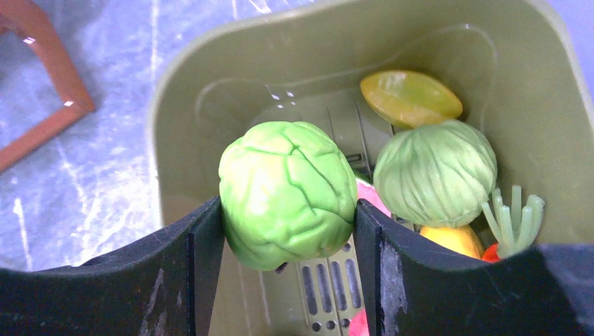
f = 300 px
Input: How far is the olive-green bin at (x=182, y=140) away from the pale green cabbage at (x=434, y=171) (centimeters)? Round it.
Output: 19
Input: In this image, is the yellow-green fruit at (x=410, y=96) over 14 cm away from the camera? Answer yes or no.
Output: yes
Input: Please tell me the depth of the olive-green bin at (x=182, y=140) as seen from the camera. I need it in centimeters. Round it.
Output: 24
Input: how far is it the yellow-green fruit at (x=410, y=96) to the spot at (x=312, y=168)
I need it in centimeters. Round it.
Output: 20
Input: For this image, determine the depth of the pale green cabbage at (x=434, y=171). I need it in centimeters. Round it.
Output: 22
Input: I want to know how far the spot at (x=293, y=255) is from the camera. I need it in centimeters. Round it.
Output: 12
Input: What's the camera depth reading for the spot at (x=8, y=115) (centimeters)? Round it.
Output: 42
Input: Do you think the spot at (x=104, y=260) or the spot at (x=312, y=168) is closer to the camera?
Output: spot at (x=104, y=260)
